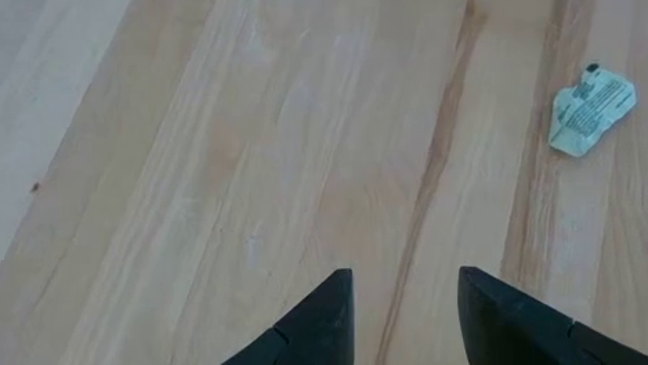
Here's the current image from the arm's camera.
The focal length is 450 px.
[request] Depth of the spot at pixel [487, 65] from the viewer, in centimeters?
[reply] 24.1 cm, roughly.
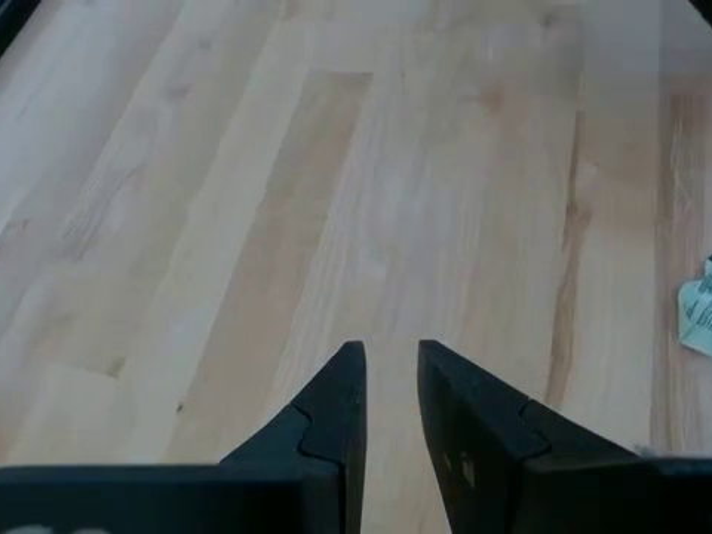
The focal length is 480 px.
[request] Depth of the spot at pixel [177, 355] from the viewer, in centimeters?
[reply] 27.6 cm, roughly.
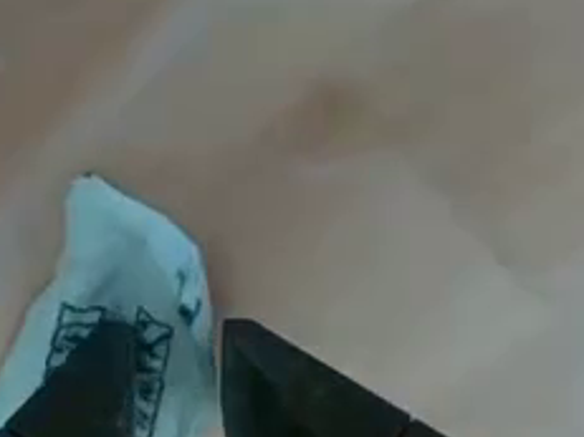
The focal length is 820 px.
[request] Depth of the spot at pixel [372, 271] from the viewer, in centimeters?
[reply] 11.7 cm, roughly.
